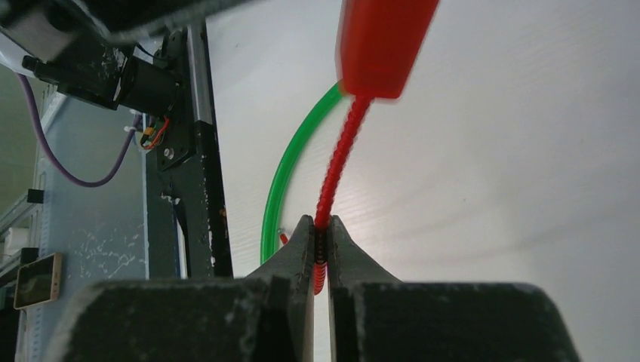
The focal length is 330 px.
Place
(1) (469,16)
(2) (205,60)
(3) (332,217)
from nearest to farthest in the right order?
1. (3) (332,217)
2. (1) (469,16)
3. (2) (205,60)

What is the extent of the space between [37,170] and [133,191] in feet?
1.50

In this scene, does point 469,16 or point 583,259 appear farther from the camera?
point 469,16

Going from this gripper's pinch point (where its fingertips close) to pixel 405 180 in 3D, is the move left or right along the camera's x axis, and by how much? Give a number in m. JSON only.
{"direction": "right", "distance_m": 0.063}

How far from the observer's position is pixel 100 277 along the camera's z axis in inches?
18.69

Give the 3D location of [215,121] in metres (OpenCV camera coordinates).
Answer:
(-0.136, -0.077, 0.411)

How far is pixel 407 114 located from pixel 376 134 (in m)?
0.03

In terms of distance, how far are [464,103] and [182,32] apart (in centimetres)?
40.3

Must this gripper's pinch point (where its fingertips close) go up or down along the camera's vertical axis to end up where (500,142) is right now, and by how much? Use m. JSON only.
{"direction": "up", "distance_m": 0.044}

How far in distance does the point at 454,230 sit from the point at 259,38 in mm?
298

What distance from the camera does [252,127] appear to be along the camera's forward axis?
351 millimetres

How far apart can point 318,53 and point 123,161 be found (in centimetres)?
36.6

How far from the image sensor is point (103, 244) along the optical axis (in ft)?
1.60

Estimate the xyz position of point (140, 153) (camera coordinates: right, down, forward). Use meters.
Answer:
(-0.268, -0.041, 0.475)

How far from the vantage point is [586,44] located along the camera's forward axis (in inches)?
7.68

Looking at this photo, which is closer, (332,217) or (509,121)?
(332,217)

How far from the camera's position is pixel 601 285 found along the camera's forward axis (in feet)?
0.56

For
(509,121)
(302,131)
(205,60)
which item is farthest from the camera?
(205,60)

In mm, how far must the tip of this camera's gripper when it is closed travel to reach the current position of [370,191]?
116

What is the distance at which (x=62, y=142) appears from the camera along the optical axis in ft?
2.21

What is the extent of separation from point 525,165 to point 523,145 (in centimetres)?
1.3

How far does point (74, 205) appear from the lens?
0.57 meters

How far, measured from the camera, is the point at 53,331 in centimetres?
52.8

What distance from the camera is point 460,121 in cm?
22.9

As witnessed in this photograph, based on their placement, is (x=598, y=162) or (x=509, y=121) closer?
(x=598, y=162)

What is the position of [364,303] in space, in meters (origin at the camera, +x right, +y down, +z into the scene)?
(0.004, 0.012, 0.032)

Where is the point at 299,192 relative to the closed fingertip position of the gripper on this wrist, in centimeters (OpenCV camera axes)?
(-2.1, -0.8, 15.0)
